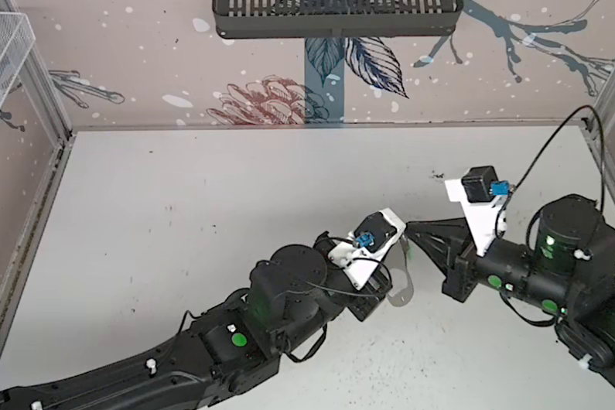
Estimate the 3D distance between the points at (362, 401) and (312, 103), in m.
0.649
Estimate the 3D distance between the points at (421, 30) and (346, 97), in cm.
32.1
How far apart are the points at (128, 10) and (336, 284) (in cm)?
74.1
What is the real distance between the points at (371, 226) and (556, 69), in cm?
81.3
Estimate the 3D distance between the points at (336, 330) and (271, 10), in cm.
61.1
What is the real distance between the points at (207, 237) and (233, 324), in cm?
51.3
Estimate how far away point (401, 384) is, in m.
0.876
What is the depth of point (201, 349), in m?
0.544
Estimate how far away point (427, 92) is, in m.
1.237
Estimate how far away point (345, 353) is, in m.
0.914
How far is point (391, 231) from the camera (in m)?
0.582
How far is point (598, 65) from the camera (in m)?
1.175
